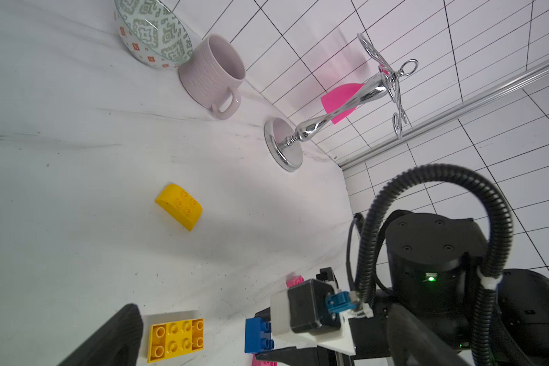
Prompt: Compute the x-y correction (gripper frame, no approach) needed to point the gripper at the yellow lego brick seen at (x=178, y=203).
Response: left: 120 mm, down: 75 mm

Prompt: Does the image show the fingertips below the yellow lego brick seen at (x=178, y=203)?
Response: yes

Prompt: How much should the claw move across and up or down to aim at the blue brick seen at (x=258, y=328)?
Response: left: 9 mm, down: 163 mm

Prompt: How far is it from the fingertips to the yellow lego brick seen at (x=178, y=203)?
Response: around 252 mm

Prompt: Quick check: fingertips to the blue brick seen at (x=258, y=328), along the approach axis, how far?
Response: around 102 mm

